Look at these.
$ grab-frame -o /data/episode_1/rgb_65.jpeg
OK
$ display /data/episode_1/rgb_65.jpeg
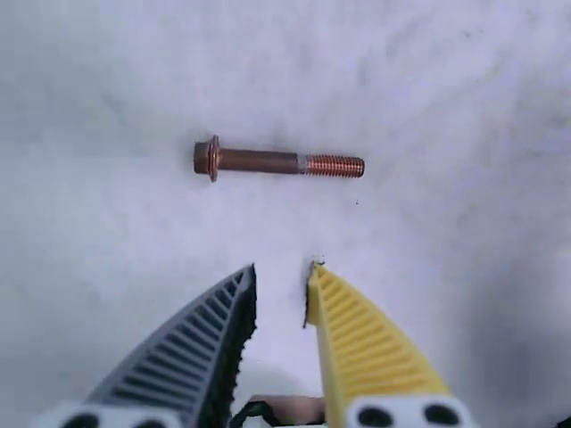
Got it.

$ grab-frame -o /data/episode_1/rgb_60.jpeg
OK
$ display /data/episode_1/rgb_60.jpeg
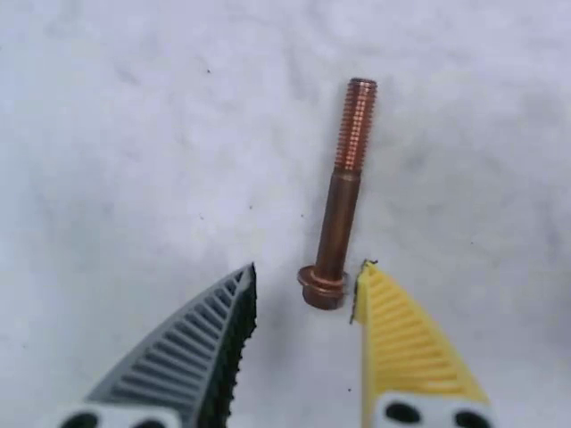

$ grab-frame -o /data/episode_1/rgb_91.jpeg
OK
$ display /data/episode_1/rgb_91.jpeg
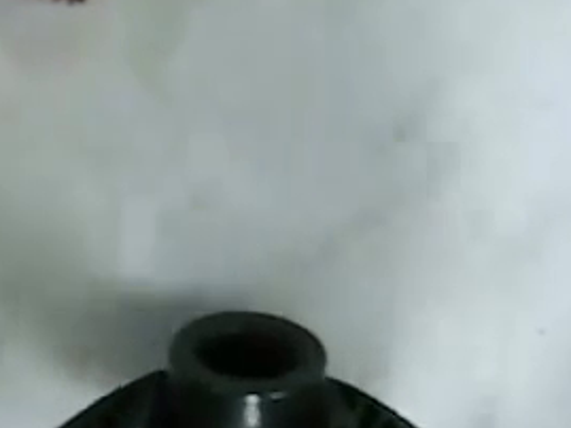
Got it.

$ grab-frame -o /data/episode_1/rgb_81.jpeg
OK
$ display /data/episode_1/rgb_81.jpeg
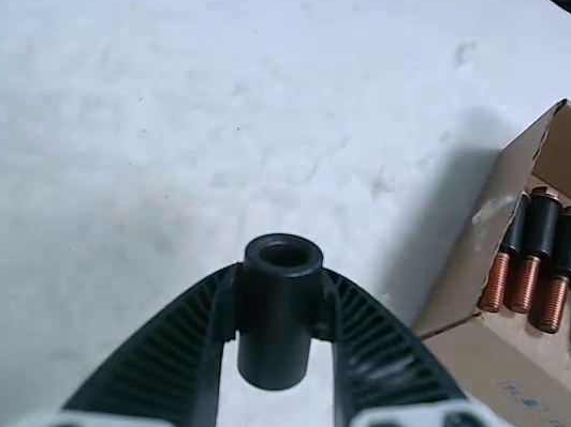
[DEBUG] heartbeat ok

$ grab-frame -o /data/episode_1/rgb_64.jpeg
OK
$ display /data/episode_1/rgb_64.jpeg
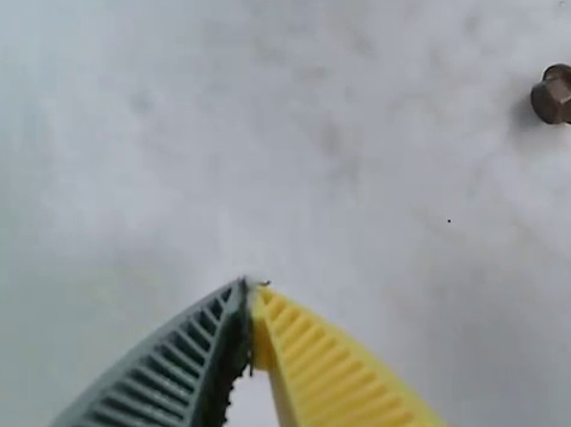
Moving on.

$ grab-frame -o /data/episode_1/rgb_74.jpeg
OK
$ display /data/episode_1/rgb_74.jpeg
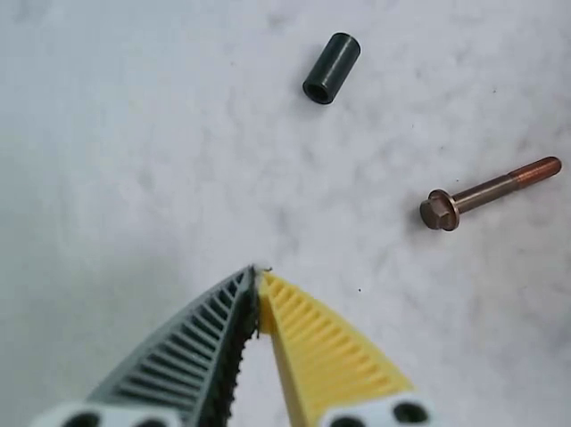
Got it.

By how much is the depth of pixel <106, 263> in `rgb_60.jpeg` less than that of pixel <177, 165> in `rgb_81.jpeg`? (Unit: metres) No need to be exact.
0.09

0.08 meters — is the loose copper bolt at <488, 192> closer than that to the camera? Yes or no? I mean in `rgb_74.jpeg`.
No

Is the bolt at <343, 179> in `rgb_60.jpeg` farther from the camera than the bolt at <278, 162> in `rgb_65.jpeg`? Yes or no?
No

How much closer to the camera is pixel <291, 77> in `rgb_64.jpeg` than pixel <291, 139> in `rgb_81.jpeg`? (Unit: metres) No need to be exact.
0.07

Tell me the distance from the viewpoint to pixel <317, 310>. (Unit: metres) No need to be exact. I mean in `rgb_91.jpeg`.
0.12

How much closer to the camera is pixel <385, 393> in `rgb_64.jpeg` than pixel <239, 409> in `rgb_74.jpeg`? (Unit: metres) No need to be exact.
0.07

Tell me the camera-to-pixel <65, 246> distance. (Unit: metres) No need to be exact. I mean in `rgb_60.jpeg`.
0.14

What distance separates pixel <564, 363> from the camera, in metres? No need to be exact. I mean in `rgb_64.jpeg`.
0.17

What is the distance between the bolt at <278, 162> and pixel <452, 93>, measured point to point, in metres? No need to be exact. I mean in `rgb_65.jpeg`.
0.08

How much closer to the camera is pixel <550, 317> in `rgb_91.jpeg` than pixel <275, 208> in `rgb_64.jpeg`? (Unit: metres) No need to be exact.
0.05

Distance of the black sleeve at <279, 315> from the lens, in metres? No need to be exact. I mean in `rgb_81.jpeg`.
0.12

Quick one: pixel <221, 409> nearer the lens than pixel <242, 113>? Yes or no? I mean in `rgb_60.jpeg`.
Yes

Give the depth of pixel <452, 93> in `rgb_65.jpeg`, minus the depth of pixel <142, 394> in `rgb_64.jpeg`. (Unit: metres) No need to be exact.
0.07

